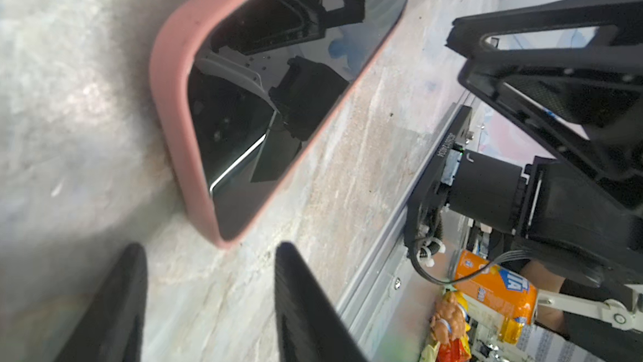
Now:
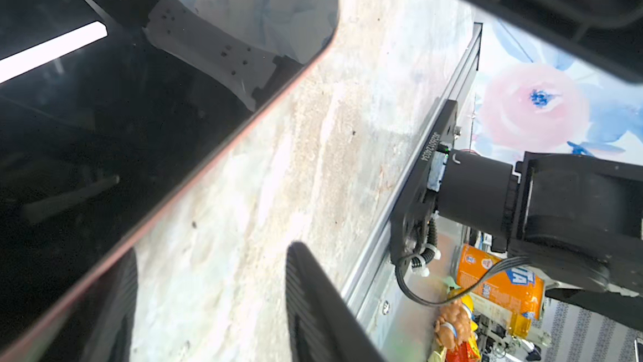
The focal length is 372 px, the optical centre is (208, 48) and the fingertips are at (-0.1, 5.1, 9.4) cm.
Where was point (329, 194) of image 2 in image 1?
[369, 164]
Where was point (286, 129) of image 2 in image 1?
[349, 98]
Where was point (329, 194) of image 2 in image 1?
[368, 164]
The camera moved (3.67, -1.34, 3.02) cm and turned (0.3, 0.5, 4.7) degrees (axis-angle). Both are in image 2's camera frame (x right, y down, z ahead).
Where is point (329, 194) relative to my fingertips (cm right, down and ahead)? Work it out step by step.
Same point in image 1: (369, 164)
Lens distortion: small
Without the rotation = (369, 164) rotated by (-0.3, -0.5, -4.7) degrees = (374, 152)
Parallax in x = 374 - 329 = 45 px
Pixels from centre = 374 - 208 = 166 px
Depth = (focal length · move right - pixels from centre · move ahead) / parallax = (372 · 3.67 - 166 · 3.02) / 45 = (1365.24 - 501.32) / 45 = 863.92 / 45 = 19.2 cm
Right of the camera ≈ 6.3 cm
Down from the camera ≈ 7.1 cm
Offset = (right, down, depth) - fingertips = (6.3, 7.1, 19.2) - (-0.1, 5.1, 9.4) = (6.4, 2.0, 9.8) cm
Would closing now pinch that exact spot? no
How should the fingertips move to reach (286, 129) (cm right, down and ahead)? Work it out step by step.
Same point in image 1: (349, 98)
Lens distortion: small
Without the rotation = (349, 98) rotated by (-0.3, -0.5, -4.7) degrees = (349, 88)
Parallax in x = 349 - 286 = 63 px
Pixels from centre = 349 - 208 = 141 px
Depth = (focal length · move right - pixels from centre · move ahead) / parallax = (372 · 3.67 - 141 · 3.02) / 63 = (1365.24 - 425.82) / 63 = 939.42 / 63 = 14.9 cm
Right of the camera ≈ 3.1 cm
Down from the camera ≈ 3.1 cm
Offset = (right, down, depth) - fingertips = (3.1, 3.1, 14.9) - (-0.1, 5.1, 9.4) = (3.2, -2.0, 5.5) cm
Would closing now pinch that exact spot? no
